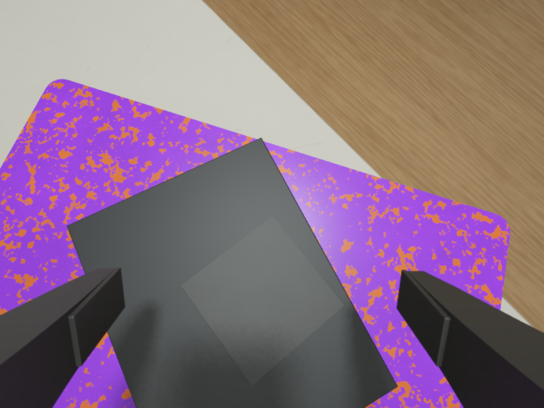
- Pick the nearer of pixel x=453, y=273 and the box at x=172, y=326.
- The box at x=172, y=326.
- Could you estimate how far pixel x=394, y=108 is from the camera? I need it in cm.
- 113.4 centimetres.
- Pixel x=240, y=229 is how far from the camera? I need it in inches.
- 7.3 inches.
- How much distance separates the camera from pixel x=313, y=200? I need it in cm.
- 26.1 centimetres.
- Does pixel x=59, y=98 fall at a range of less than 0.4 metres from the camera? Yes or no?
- Yes.
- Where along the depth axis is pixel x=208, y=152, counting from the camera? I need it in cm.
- 26.6 centimetres.
